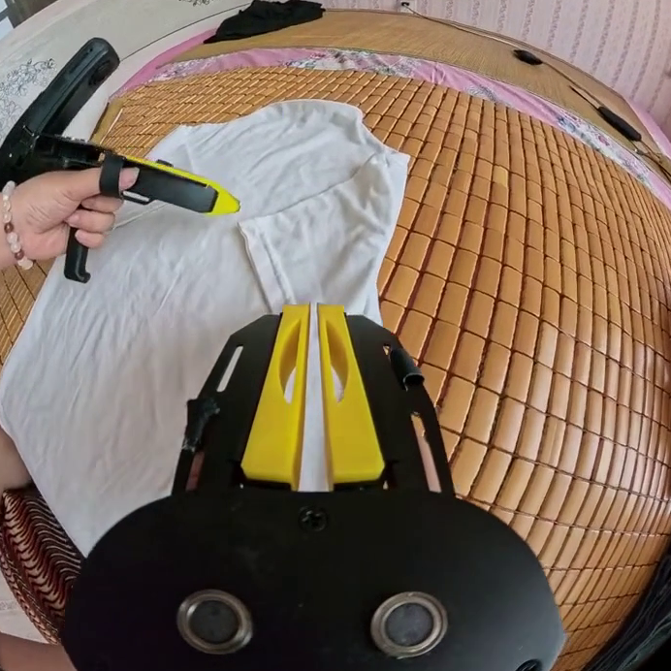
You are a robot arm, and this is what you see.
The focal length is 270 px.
depth from camera for the spot at x=111, y=113
Roughly is fine.
Approximately 16 inches
Which is farther from the spot the photo was taken from, the spot at x=165, y=434 or the spot at x=492, y=207?
The spot at x=492, y=207
Which is at a greater distance from the camera, the spot at x=287, y=209 or the spot at x=423, y=335?
The spot at x=287, y=209
How far off is the spot at x=401, y=287 from whoever took this picture? Roughly is fine.
Approximately 10 inches
